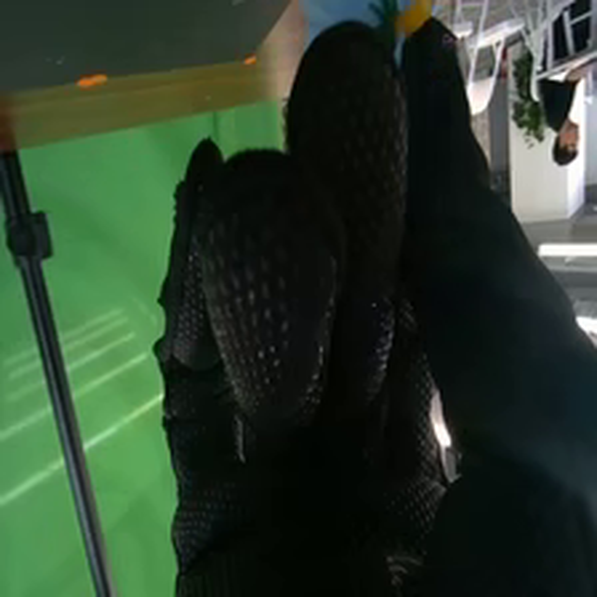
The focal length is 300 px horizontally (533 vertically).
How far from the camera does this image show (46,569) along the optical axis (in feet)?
3.175

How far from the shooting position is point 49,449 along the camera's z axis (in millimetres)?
969

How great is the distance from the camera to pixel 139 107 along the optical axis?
34.3 cm

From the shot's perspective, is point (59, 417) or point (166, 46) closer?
point (166, 46)

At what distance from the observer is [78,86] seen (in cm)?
26.1

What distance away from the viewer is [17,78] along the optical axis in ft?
0.736

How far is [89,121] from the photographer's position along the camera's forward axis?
12.93 inches

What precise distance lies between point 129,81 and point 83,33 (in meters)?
0.078

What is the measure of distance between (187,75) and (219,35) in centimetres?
7.2

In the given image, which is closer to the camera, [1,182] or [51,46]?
[51,46]

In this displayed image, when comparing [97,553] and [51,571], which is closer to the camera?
[97,553]

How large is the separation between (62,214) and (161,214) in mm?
295

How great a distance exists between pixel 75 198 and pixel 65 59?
945 millimetres

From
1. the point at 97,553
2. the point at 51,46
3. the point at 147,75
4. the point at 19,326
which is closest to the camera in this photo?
the point at 51,46

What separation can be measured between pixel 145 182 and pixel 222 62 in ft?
3.023

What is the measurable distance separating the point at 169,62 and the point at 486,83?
10.969ft

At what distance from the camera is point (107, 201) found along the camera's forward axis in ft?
3.372

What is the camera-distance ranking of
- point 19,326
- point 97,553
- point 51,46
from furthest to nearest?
point 19,326, point 97,553, point 51,46

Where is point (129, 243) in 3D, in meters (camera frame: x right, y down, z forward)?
(-0.614, -0.106, 1.067)

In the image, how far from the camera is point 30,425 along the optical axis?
3.089 feet

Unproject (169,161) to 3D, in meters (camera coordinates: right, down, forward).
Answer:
(-0.500, -0.288, 1.134)

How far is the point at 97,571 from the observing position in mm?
391

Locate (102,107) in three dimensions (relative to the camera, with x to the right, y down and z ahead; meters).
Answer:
(-0.207, -0.111, 0.311)
